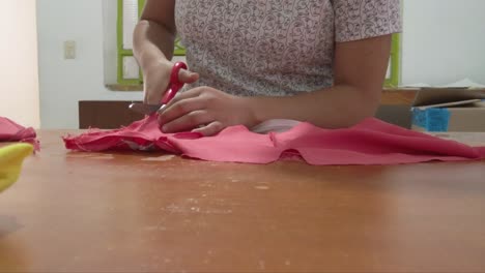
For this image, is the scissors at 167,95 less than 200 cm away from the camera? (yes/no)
yes
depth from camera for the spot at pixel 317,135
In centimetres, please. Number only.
122
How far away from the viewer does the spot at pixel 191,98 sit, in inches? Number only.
51
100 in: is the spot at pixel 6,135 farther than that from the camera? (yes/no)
no
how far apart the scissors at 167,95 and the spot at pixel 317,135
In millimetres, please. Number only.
312
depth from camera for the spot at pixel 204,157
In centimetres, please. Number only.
116
